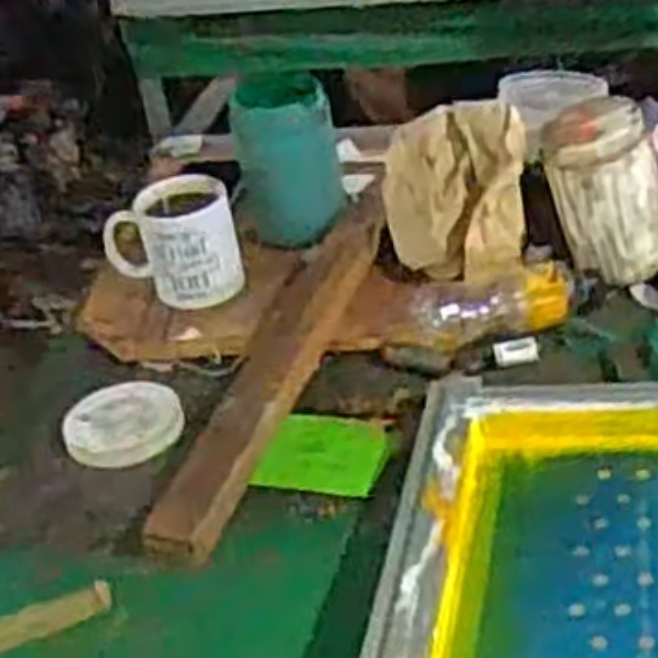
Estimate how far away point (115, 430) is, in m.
0.98
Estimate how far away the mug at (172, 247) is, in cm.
112.5
